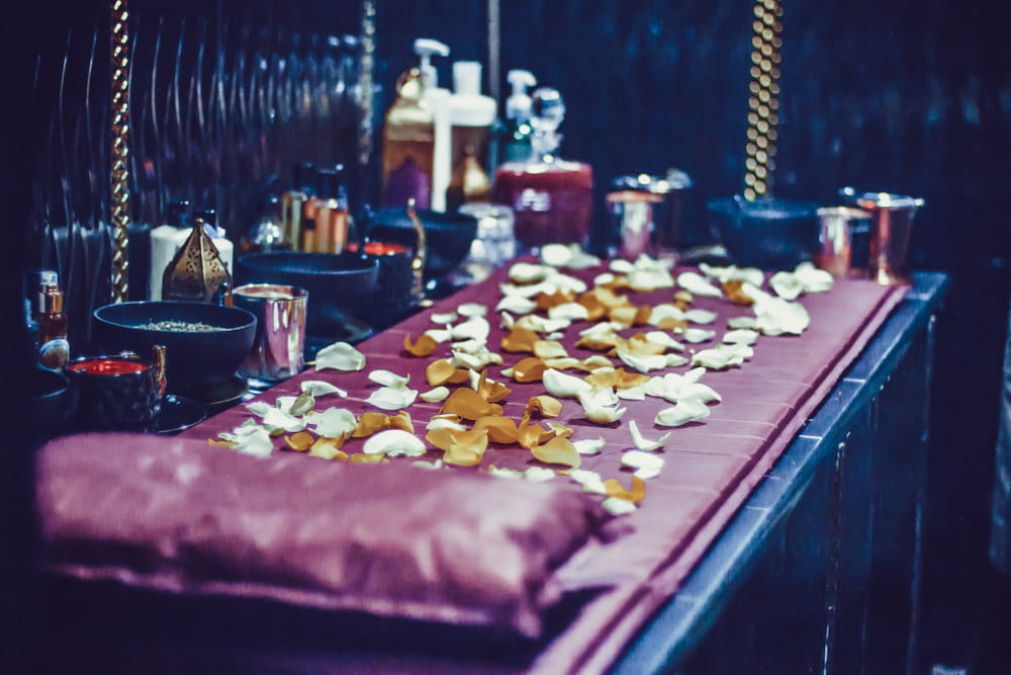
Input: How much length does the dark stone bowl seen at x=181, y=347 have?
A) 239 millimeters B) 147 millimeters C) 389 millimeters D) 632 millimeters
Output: B
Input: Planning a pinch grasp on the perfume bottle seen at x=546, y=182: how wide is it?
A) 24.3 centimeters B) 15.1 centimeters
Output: B
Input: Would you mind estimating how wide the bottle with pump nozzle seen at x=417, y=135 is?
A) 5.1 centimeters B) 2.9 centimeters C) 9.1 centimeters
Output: C
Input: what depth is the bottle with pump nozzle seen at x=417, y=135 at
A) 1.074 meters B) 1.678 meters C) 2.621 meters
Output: C
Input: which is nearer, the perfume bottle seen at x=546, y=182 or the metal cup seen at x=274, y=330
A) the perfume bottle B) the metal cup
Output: B
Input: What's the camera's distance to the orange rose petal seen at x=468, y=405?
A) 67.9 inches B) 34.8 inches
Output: A
